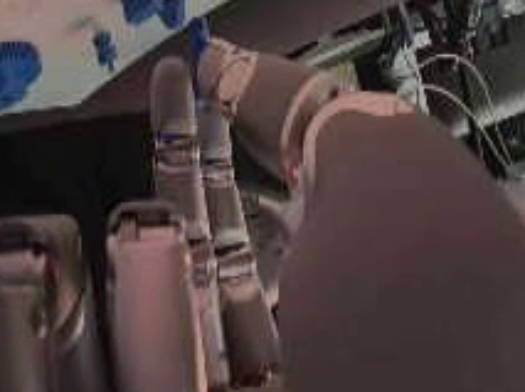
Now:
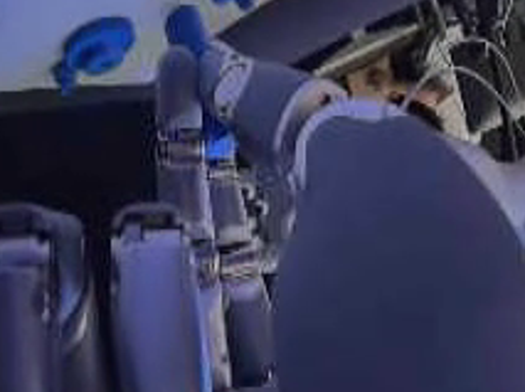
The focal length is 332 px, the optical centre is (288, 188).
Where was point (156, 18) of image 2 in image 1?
[61, 41]
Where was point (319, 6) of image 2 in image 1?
[272, 14]
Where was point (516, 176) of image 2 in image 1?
hidden
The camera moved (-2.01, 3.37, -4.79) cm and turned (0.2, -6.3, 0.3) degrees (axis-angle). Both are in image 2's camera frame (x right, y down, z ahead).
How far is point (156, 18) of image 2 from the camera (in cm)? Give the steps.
In image 1: (61, 41)
Lens distortion: too large to triangulate
Depth ≈ 26.1 cm
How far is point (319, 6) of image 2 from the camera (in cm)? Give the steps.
In image 1: (272, 14)
Lens distortion: too large to triangulate
Depth ≈ 42.4 cm
